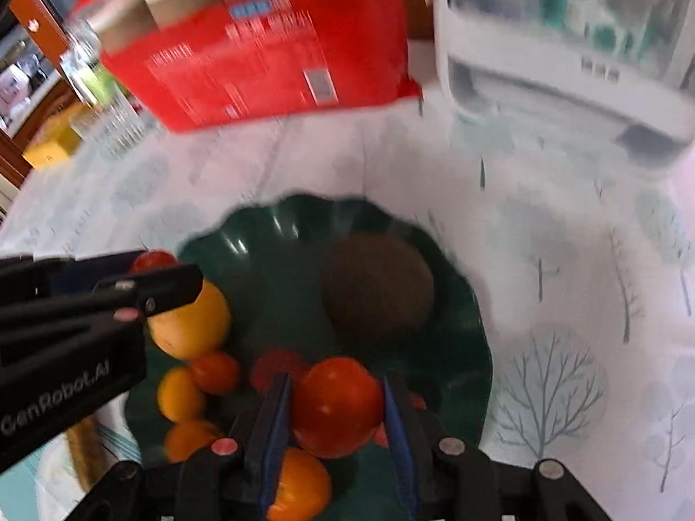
### What's the grasp width for the brown round fruit at (380, 289)?
around 0.059 m

### Please identify which of the dark green leaf-shaped plate and the yellow fruit at (191, 323) is nearest the camera.
the yellow fruit

### What is the true 3D distance from the dark green leaf-shaped plate at (280, 256) to the brown round fruit at (380, 289)?
around 0.099 m

### Which has the larger distance to the camera, the small red fruit at (216, 373) or the brown round fruit at (380, 289)?
the small red fruit

